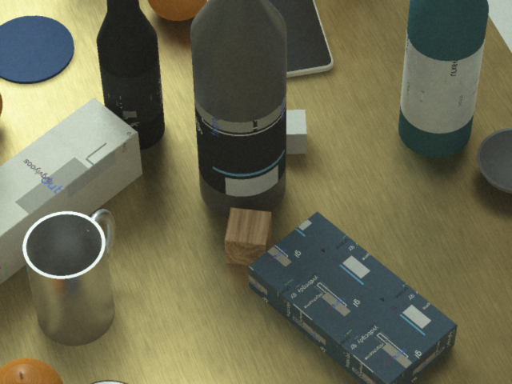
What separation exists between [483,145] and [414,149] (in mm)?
71

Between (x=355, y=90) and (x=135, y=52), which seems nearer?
(x=135, y=52)

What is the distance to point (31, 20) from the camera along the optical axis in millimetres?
1842

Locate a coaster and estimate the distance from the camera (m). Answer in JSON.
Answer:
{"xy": [34, 49], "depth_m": 1.816}

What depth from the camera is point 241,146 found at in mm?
1585

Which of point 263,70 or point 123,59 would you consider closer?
point 263,70

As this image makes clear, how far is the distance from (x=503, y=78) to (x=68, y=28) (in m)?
0.478

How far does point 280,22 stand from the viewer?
1511 mm

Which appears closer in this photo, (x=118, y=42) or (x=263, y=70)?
(x=263, y=70)

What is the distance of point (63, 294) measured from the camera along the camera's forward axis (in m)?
1.522

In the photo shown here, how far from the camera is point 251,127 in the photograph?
156.4cm

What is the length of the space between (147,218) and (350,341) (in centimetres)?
26.2

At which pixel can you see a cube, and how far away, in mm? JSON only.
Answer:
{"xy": [247, 235], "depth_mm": 1619}

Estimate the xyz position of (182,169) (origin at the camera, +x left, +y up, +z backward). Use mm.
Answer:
(76, 23, -1720)

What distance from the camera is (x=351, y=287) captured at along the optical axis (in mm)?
1585

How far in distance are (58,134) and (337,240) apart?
0.297 meters

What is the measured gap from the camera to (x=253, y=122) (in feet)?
5.115

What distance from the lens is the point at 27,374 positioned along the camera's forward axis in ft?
4.920

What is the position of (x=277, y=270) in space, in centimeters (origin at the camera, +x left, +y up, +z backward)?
(-2.0, -7.5, -159.8)
